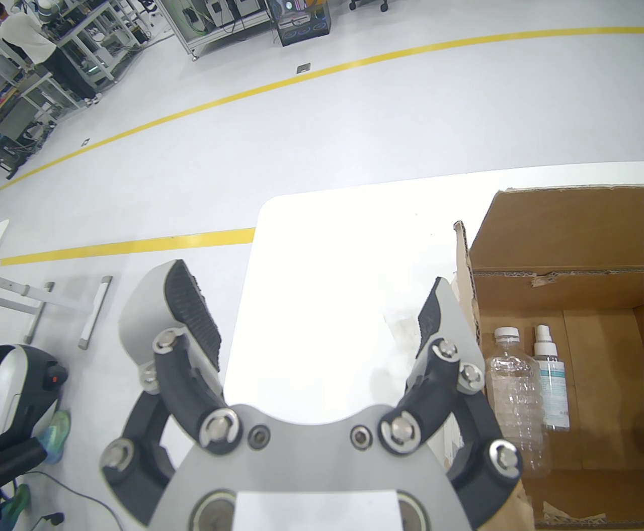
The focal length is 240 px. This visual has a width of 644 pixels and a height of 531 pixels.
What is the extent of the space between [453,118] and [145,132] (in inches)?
104.50

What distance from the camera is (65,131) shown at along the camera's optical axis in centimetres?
301.5

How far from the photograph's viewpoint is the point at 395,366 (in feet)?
1.28

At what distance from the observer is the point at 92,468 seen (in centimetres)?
106.7

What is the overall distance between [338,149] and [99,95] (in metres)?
4.02

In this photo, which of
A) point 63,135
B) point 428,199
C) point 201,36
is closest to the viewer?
point 428,199

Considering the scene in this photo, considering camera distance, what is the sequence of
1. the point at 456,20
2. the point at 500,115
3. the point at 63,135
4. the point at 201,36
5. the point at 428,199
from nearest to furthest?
the point at 428,199, the point at 500,115, the point at 456,20, the point at 201,36, the point at 63,135

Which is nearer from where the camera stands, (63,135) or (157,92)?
(157,92)

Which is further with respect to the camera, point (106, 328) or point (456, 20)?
point (456, 20)

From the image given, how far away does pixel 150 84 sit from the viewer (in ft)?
8.94

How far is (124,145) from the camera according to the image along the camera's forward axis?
228.0 cm

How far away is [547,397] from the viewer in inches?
11.40

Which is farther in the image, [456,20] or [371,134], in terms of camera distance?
[456,20]

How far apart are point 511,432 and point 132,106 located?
3918 mm

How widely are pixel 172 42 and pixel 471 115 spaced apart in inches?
164.39

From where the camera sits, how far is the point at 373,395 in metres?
0.38

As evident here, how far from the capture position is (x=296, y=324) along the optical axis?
1.524 ft

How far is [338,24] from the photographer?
6.950ft

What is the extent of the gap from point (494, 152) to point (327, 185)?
87.2cm

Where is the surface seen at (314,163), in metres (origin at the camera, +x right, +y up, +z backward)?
(0.008, 0.640, -1.463)

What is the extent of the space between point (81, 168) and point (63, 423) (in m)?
2.50

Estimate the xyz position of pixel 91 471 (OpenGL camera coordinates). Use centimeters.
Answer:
(-111.0, -101.4, -106.2)

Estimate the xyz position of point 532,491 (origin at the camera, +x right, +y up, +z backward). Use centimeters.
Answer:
(29.2, -29.8, -27.8)
